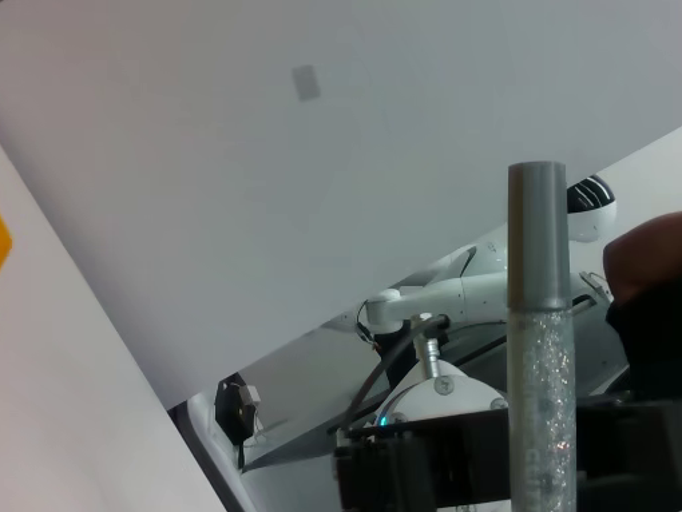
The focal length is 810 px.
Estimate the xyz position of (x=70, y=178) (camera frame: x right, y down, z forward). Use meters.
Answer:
(-0.253, -0.073, 0.763)

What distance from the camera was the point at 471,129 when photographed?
0.74 meters

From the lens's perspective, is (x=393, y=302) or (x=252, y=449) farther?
(x=252, y=449)

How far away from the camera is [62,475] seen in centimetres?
56.4

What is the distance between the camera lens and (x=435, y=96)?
2.402ft

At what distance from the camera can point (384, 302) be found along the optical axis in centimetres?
191.0

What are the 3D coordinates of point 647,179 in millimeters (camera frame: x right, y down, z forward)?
(840, -210, 2241)

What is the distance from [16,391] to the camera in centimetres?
56.6

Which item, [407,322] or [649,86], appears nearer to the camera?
[649,86]

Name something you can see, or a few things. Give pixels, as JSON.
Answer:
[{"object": "glue", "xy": [538, 356]}]

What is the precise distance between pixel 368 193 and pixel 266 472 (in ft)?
4.97

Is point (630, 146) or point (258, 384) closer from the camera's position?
point (630, 146)

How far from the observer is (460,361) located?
208.6 centimetres

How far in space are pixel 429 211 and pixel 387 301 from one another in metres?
1.16

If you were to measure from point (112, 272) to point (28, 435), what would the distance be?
252mm

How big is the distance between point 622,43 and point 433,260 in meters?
0.25

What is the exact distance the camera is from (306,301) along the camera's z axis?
2.569 ft

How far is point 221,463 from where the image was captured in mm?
1982
